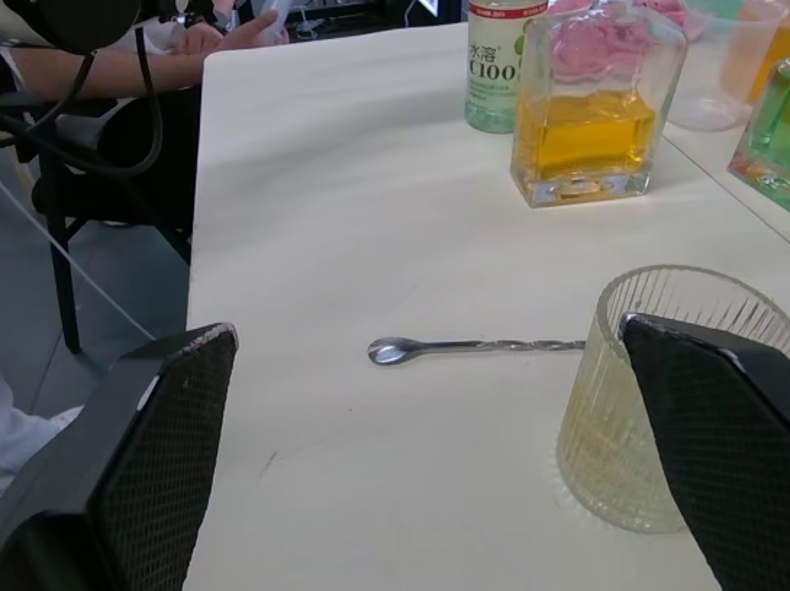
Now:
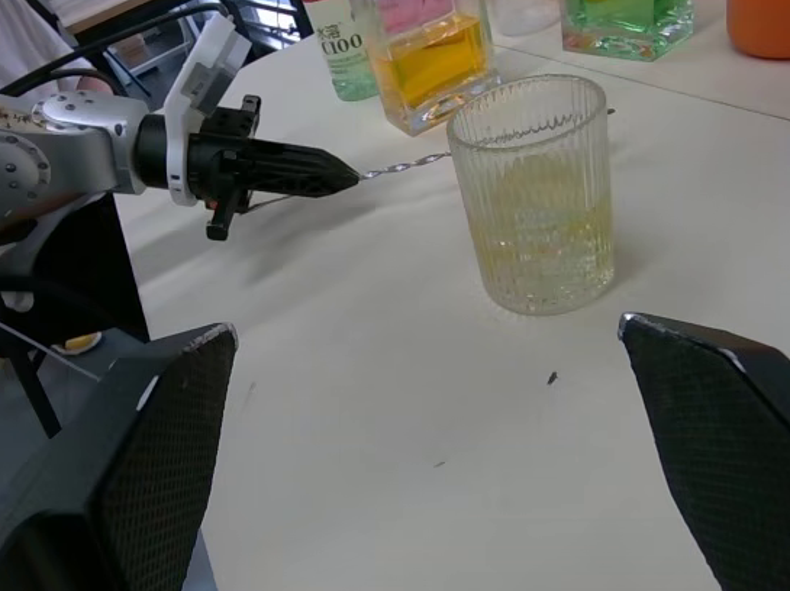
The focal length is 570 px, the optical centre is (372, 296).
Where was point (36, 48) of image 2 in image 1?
out of view
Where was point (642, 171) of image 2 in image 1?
hidden
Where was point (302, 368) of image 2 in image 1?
[331, 459]
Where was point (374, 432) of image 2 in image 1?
[385, 584]
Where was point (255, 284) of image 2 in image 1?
[313, 322]
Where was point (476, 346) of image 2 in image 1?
[524, 525]
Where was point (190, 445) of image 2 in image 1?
on the gripper
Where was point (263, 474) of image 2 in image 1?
[253, 577]
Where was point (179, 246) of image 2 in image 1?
[247, 232]
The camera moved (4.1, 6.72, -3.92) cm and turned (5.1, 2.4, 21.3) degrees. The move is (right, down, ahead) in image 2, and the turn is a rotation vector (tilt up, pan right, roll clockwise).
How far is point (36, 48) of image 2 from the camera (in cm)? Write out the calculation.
In image 1: out of view, so can't triangulate
Depth ≈ 106.3 cm
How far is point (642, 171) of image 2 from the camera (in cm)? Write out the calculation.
In image 1: hidden, so can't triangulate
Depth ≈ 34.2 cm
